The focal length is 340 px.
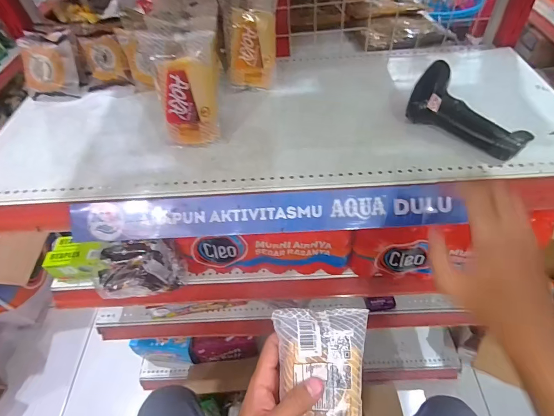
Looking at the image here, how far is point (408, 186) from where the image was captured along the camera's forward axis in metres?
0.423

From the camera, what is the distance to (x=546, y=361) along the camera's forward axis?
0.263 metres

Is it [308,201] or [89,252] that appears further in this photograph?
[89,252]

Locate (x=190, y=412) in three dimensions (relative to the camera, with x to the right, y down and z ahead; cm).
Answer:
(-16.1, 37.8, 62.3)

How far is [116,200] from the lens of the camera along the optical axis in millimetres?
426

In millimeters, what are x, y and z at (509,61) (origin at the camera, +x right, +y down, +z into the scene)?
(406, -256, 592)

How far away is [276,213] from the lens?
0.425 m

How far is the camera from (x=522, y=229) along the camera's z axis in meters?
0.286

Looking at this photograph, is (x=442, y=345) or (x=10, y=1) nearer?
(x=10, y=1)

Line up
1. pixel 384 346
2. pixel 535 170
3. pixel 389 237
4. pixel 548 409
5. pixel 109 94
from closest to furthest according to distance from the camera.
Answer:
pixel 548 409, pixel 535 170, pixel 389 237, pixel 109 94, pixel 384 346

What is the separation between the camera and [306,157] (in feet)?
1.501

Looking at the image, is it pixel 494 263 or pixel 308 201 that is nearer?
pixel 494 263

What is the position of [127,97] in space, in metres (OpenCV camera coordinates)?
(-0.260, -0.192, 0.585)

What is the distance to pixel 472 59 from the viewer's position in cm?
61.3

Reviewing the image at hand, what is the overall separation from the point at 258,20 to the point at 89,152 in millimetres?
318

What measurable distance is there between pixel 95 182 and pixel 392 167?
0.391 meters

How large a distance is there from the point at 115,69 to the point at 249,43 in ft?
0.815

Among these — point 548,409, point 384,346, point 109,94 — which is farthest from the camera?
point 384,346

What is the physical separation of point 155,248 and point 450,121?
1.539 feet

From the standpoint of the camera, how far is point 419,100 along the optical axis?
1.494 feet

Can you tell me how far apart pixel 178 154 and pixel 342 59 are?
1.201 ft

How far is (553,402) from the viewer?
258 mm

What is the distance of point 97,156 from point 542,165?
0.594 metres
